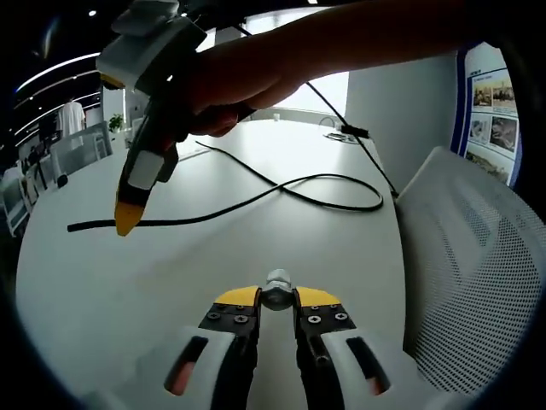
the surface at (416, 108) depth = 1.46 m.
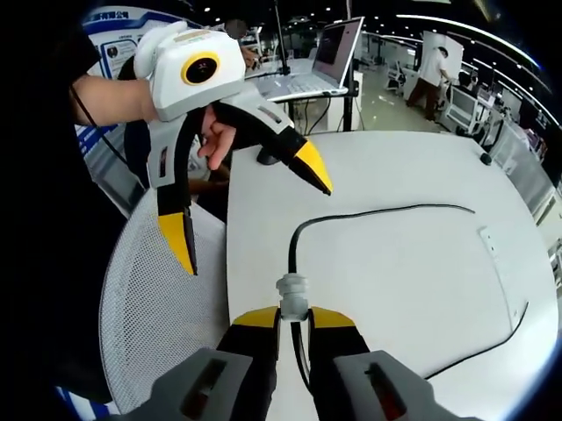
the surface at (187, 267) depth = 0.12 m.
